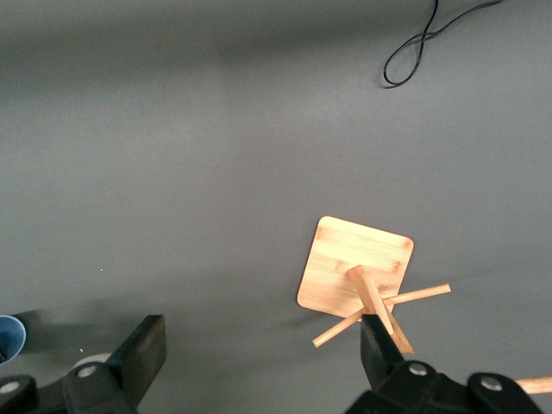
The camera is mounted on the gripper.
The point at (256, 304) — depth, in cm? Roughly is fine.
Roughly 58 cm from the viewpoint.
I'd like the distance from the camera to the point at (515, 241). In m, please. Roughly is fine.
Estimated at 0.55 m.
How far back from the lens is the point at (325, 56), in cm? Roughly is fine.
Roughly 52 cm.
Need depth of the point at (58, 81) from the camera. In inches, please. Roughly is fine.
Around 21 in.
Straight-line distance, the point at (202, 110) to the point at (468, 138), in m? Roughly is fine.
0.43 m or so.
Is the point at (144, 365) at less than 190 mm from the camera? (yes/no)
Yes
